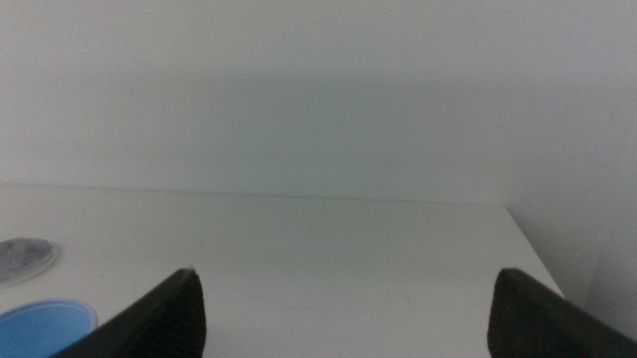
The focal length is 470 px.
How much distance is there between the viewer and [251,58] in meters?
0.605

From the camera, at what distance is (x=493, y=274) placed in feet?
1.645

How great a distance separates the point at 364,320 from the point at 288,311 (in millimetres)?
70

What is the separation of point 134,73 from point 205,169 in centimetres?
15.6

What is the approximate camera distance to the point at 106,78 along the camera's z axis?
0.627 m

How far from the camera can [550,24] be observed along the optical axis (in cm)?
56.9

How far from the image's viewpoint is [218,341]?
1.287 feet

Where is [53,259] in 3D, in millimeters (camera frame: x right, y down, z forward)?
(-285, 87, 508)

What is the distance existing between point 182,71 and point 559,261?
59.1 centimetres

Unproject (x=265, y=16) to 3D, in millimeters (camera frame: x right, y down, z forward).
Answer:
(-65, -202, 585)

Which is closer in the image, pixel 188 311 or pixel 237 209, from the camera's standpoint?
pixel 188 311

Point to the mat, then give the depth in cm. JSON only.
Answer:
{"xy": [20, 259], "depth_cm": 50.0}

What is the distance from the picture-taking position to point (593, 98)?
59.8cm

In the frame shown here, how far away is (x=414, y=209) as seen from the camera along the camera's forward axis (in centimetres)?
64.9

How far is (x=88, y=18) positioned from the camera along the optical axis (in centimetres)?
59.8

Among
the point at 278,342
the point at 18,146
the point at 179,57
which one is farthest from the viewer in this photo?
the point at 18,146

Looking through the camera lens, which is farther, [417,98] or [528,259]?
[417,98]

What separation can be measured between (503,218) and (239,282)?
36.5cm
